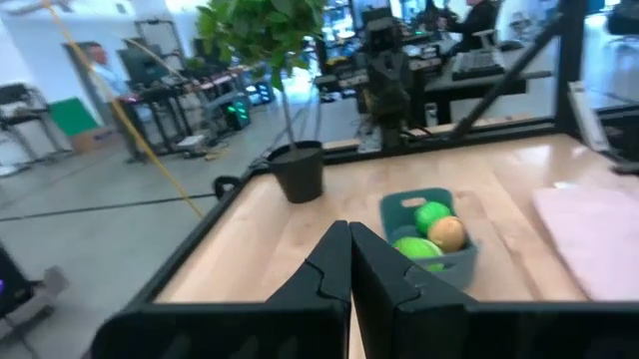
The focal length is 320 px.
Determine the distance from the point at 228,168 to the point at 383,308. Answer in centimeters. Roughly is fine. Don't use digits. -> three hundred fifty-nine centimetres
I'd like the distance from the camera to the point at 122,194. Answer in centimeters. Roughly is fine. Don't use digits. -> three hundred forty-nine centimetres
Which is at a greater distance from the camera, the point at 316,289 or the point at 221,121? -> the point at 221,121
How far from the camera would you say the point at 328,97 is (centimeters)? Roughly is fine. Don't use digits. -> one hundred thirty-five centimetres
